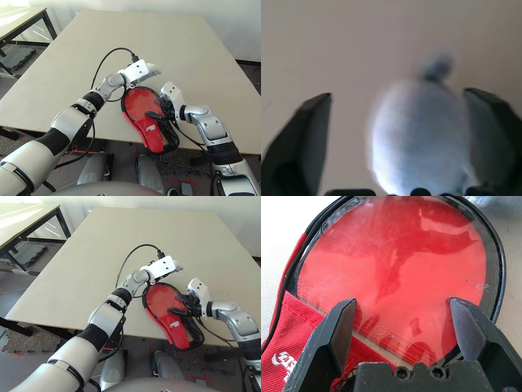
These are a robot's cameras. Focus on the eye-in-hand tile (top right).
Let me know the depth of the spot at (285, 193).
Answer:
Roughly 79 millimetres.
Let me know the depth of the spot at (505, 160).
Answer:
Roughly 86 millimetres.
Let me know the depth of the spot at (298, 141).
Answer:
Roughly 83 millimetres.
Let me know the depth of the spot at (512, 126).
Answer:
Roughly 89 millimetres.
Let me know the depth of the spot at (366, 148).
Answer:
Roughly 227 millimetres.
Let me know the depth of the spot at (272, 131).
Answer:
Roughly 307 millimetres.
